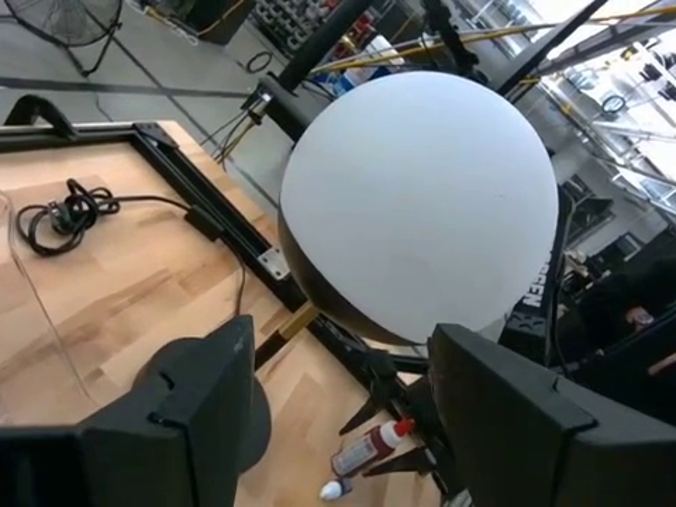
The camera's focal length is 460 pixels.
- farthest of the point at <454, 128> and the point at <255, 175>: the point at <255, 175>
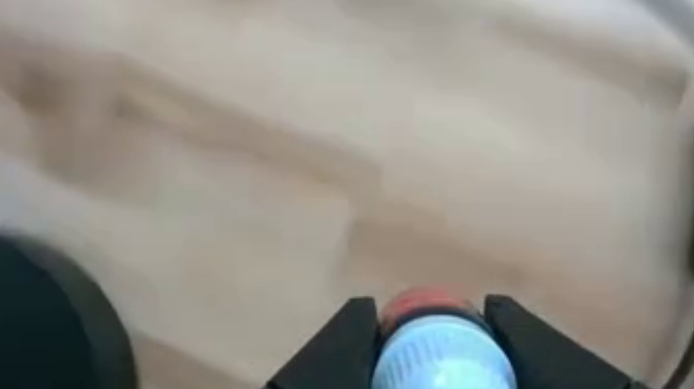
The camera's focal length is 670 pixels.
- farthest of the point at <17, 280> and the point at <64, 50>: the point at <64, 50>
